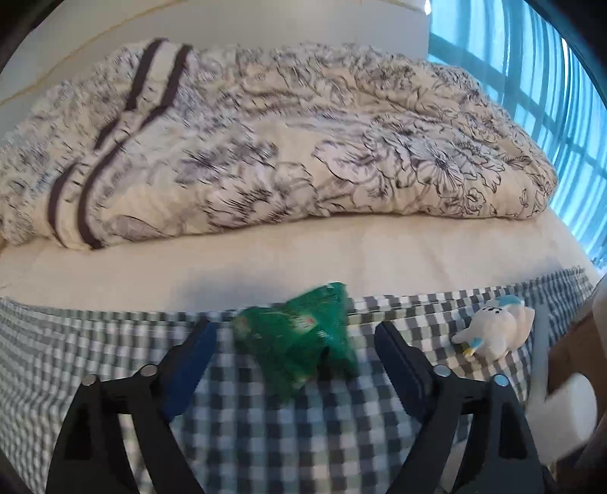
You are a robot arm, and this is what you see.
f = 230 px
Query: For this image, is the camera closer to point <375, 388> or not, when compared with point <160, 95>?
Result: Yes.
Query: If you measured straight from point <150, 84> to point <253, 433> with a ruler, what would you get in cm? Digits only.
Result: 64.9
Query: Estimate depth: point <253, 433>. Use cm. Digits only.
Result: 11.6
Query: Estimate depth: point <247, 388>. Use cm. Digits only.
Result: 13.6
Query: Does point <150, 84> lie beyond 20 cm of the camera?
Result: Yes.
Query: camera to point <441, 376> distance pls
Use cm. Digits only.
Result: 6.5
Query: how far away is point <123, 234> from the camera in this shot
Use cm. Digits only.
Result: 22.8
